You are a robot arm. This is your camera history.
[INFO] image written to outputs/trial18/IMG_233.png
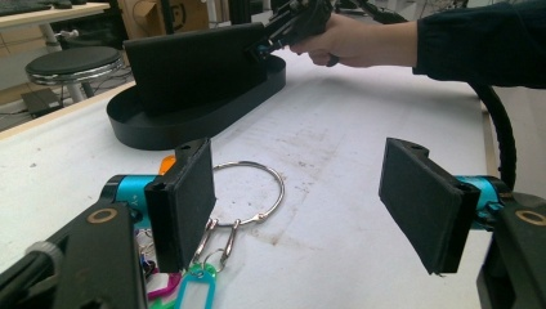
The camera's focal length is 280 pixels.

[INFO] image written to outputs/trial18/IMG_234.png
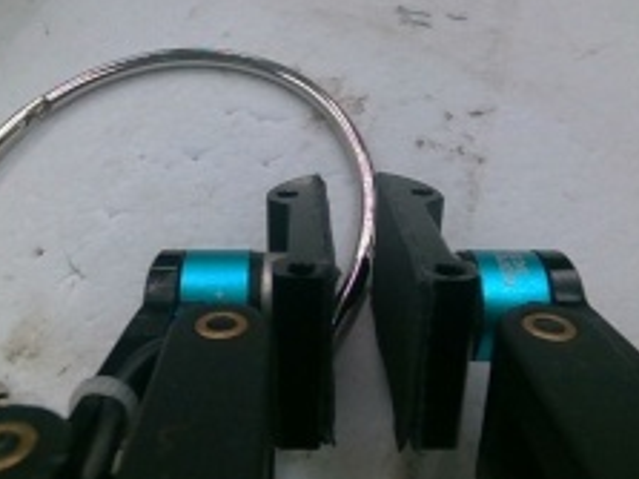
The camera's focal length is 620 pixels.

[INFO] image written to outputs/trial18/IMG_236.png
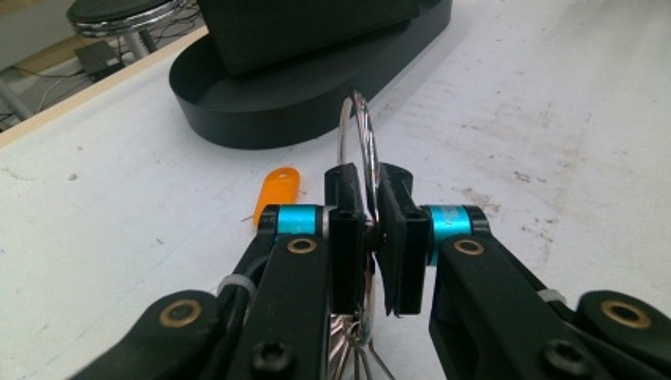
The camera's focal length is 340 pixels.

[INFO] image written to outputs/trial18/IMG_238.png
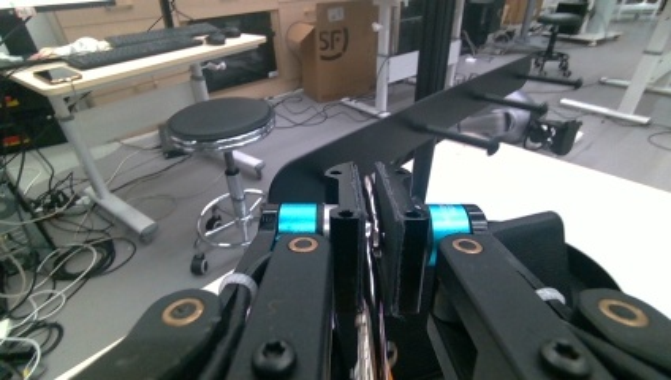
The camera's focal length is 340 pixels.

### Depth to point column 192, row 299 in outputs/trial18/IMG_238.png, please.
6.0 cm.

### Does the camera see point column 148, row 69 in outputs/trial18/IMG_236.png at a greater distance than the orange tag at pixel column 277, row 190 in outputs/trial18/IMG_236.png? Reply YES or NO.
YES.

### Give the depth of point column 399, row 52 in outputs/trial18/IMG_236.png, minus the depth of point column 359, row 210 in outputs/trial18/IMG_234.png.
14.2 cm.

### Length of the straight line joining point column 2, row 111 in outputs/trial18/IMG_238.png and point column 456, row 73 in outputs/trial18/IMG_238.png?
304.3 cm.

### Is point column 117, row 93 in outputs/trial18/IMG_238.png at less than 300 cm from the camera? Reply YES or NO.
YES.

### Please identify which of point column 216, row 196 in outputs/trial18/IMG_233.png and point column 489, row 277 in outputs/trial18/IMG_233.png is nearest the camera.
Point column 489, row 277 in outputs/trial18/IMG_233.png.

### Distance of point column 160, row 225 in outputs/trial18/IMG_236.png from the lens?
19.4 cm.

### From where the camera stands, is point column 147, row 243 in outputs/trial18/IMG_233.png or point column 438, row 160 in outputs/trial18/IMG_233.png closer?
Point column 147, row 243 in outputs/trial18/IMG_233.png.

